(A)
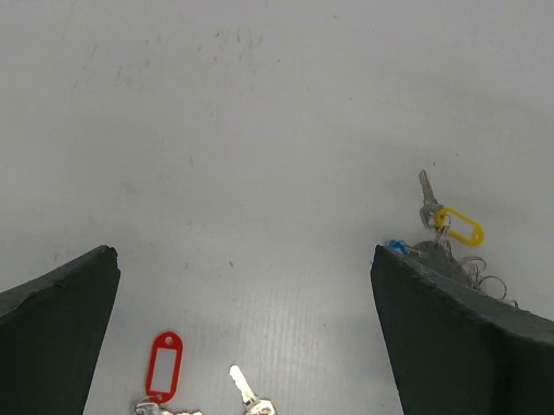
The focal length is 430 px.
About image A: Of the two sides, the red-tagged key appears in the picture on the left.
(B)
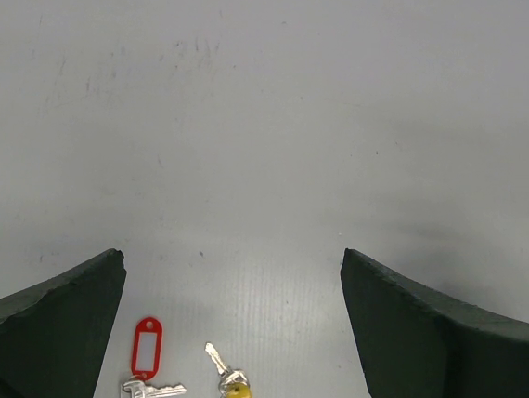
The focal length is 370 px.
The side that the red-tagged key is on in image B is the left.
